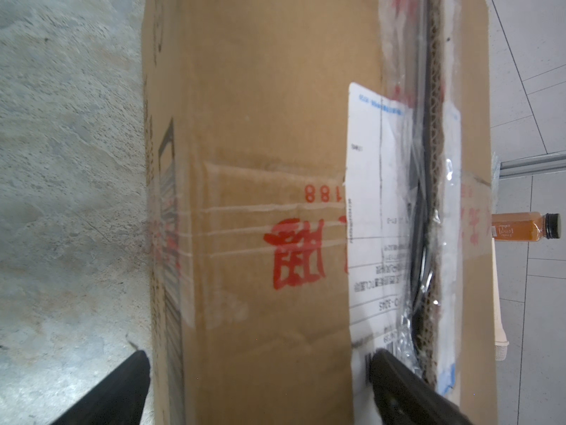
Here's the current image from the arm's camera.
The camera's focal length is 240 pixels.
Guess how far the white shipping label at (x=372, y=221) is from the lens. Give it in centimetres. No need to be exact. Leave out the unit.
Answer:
9
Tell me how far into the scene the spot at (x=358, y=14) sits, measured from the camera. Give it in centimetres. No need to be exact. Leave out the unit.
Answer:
9
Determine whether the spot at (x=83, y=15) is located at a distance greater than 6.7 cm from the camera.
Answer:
Yes
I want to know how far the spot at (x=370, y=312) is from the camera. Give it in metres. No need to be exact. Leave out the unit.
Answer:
0.09
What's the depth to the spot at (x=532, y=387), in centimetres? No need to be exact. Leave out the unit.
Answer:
52
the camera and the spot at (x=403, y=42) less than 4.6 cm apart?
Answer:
No
